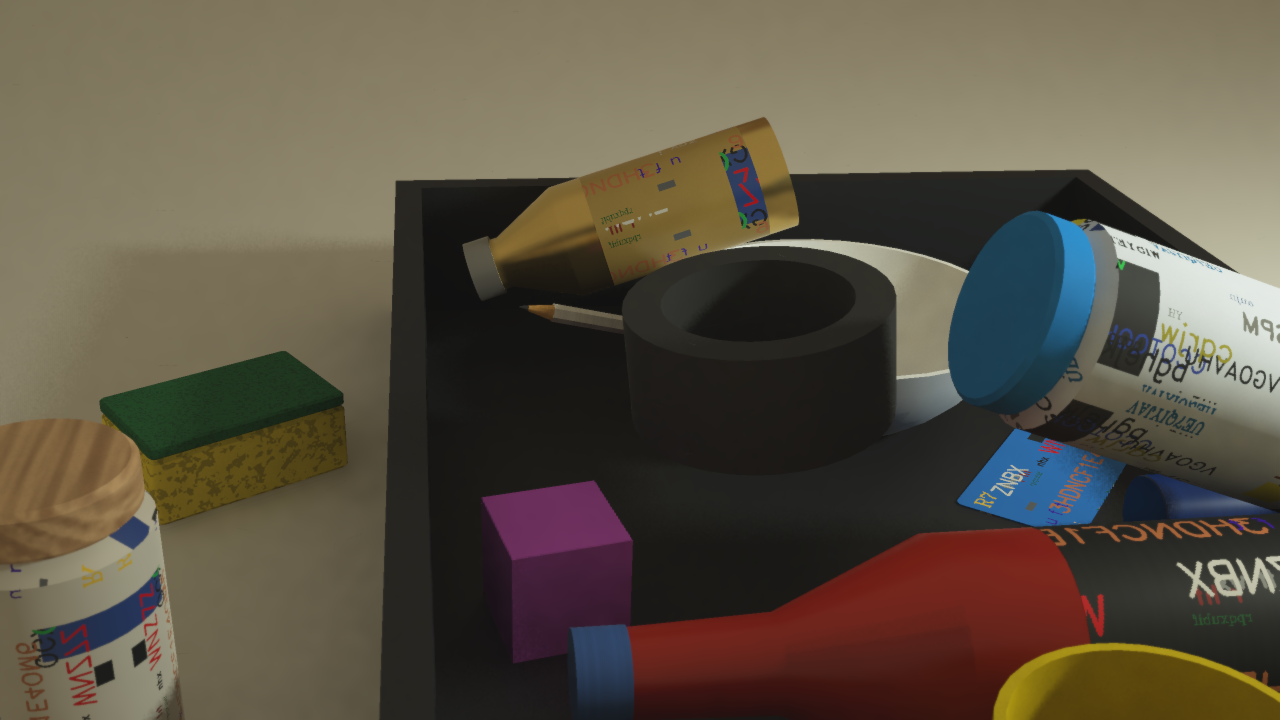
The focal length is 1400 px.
Camera distance of the jar seen at x=1124, y=353? Answer: The camera is 442 mm from the jar seen at x=1124, y=353.
Depth of the sponge seen at x=231, y=432 from the viewer? Answer: Close to 582 mm.
Which object, the card seen at x=1042, y=482 or the point at x=1189, y=618, has more distance to the camera? Answer: Probably the card seen at x=1042, y=482.
How far into the scene is the bottle seen at x=642, y=216, counting from the camera? Answer: The camera is 676 mm from the bottle seen at x=642, y=216.
Looking at this photo, what's the depth of the point at x=1019, y=657? Answer: 412 mm.
How far back from the point at x=1220, y=682 is the point at x=1186, y=340 along the optical axis? Answer: Depth difference is 87 mm.
